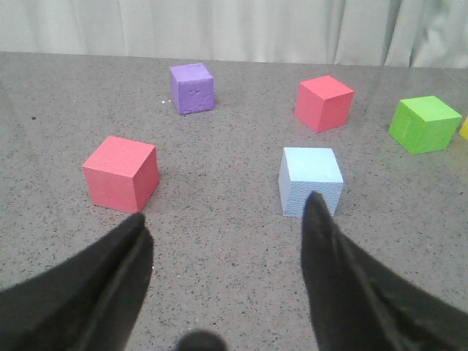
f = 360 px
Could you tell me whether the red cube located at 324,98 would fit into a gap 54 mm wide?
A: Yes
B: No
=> B
